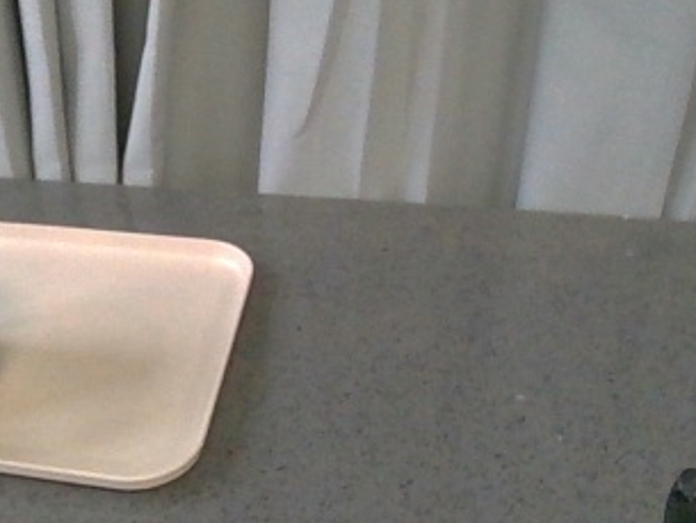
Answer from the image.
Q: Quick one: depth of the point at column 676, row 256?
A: About 657 mm.
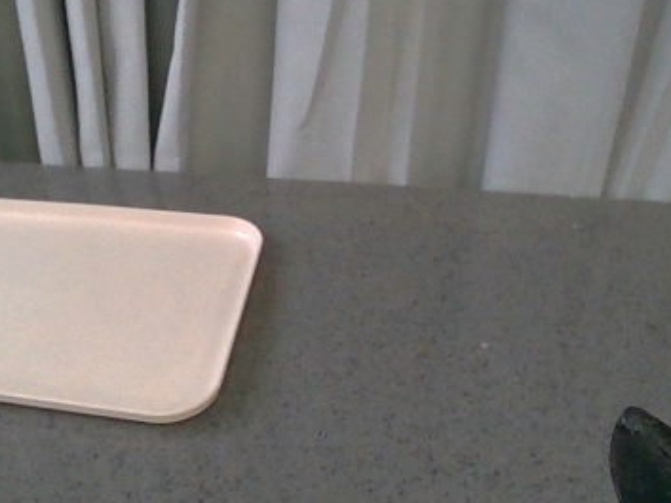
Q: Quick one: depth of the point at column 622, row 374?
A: About 493 mm.
